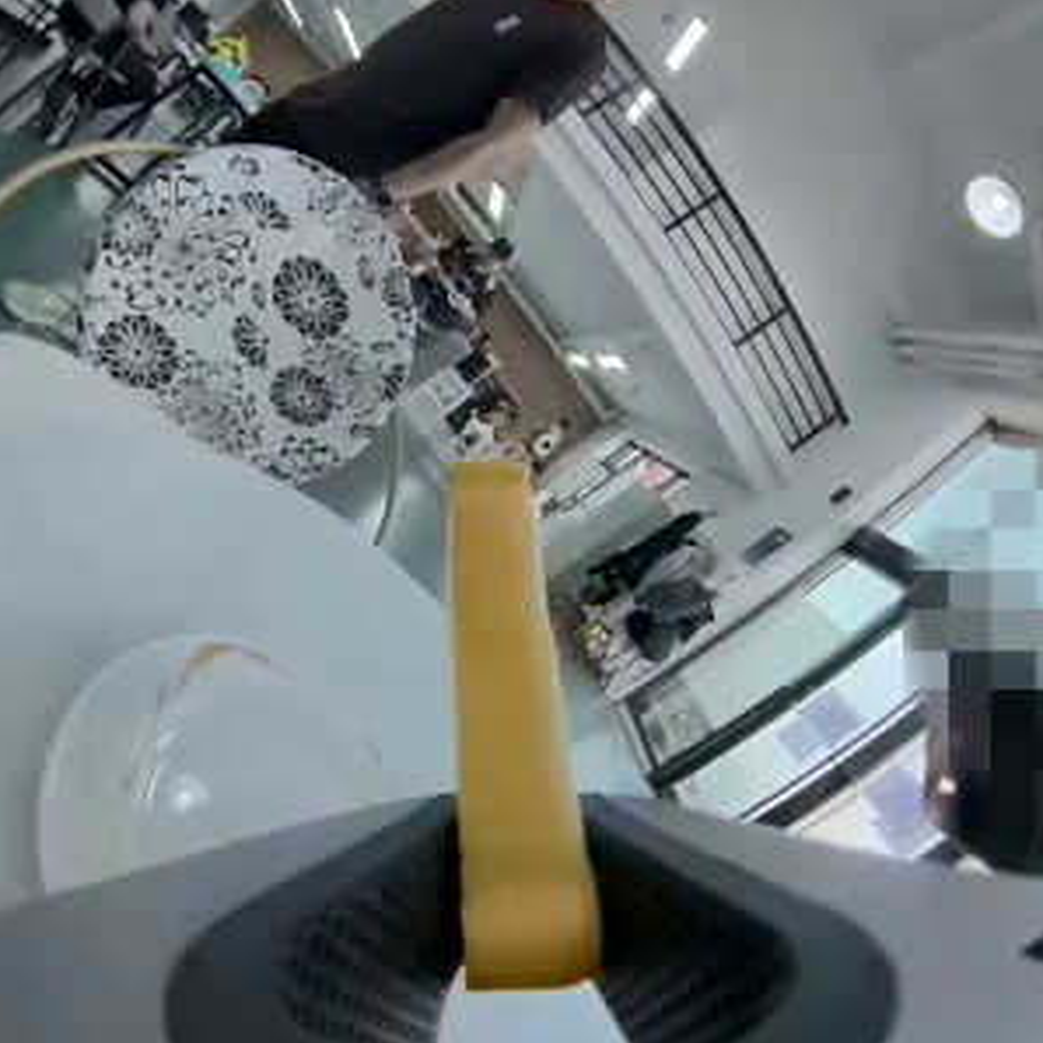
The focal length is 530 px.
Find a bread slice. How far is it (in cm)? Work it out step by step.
Location: (495, 670)
Edges: (456, 726), (565, 722)
Apparent size = √((565 − 456)² + (726 − 722)²) = 109 px
True size ≈ 2.2 cm
Depth = focal length × true size / apparent size = 530 × 2.2 / 109 = 10.7 cm
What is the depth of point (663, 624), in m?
4.15
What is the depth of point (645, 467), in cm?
602.6
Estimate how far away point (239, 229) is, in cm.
51.2
